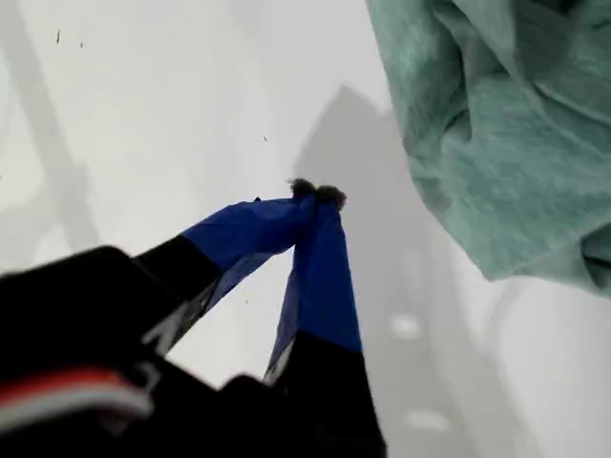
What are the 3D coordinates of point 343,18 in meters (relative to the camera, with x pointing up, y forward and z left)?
(0.092, 0.206, -0.018)

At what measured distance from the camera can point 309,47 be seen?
0.705 feet

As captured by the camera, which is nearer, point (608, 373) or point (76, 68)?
point (608, 373)

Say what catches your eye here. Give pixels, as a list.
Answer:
- tshirt (496,125)

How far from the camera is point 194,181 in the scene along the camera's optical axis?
0.262m

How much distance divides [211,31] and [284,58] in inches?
1.70

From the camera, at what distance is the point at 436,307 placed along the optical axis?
0.222 m

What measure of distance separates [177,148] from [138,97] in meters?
0.036

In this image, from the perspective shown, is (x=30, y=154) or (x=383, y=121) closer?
(x=383, y=121)

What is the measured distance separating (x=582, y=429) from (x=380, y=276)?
0.109 m

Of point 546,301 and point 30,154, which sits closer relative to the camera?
point 546,301

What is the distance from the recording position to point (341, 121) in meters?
0.218

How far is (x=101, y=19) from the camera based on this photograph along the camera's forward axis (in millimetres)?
260

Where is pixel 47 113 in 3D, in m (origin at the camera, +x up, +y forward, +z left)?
(0.073, 0.294, 0.159)

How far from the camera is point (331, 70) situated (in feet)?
0.702

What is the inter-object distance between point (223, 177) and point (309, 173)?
0.051 meters

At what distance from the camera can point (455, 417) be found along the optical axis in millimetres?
233

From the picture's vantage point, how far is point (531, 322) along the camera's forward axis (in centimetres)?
20.6
